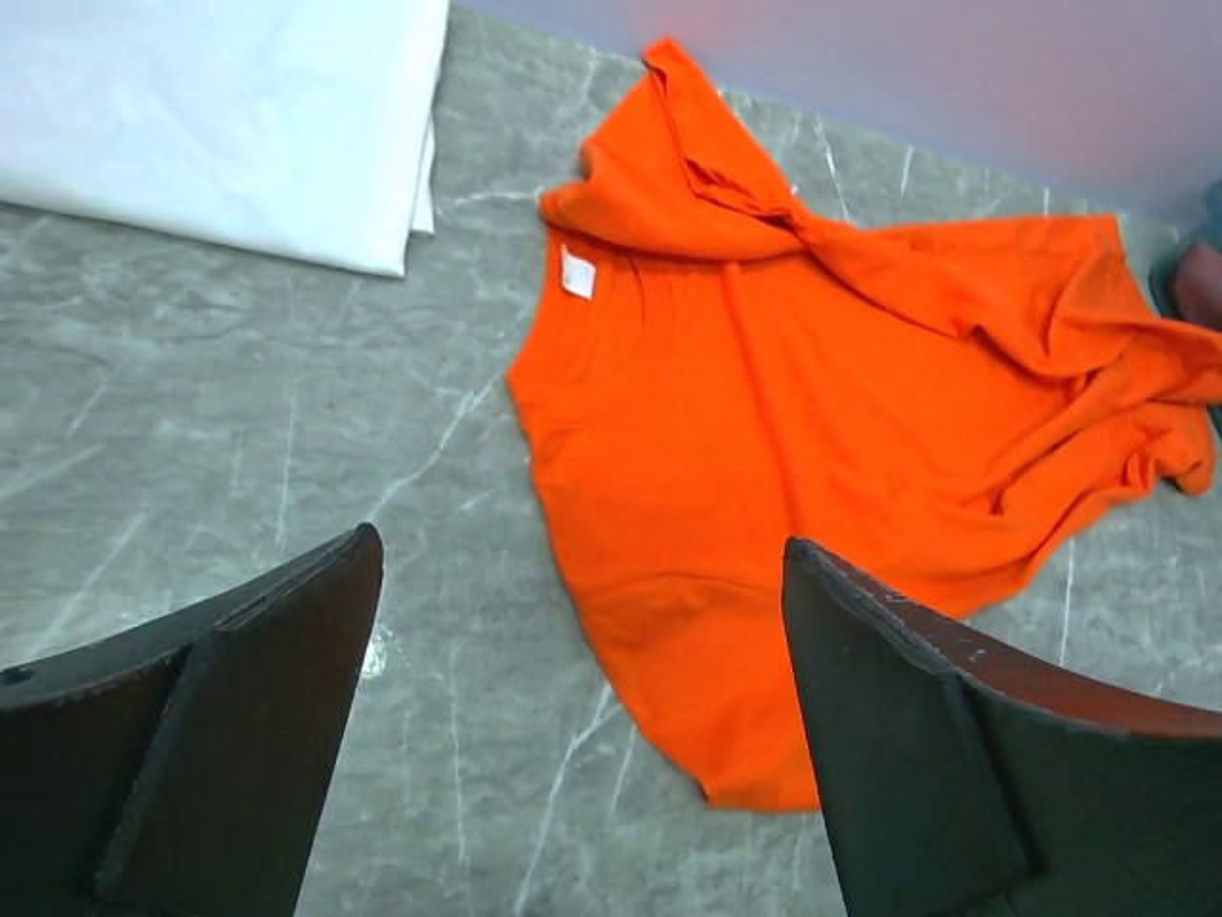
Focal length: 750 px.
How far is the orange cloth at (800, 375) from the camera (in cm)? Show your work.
Real size ~ 39.8 cm
Opposite edges: (601, 129), (985, 602)
Apparent size = sqrt((985 - 601)**2 + (602 - 129)**2) = 609 px
Distance = focal length * real size / apparent size = 750 * 39.8 / 609 = 49.0 cm
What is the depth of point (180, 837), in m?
0.082
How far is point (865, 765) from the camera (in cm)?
10.1
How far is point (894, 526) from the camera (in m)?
0.462
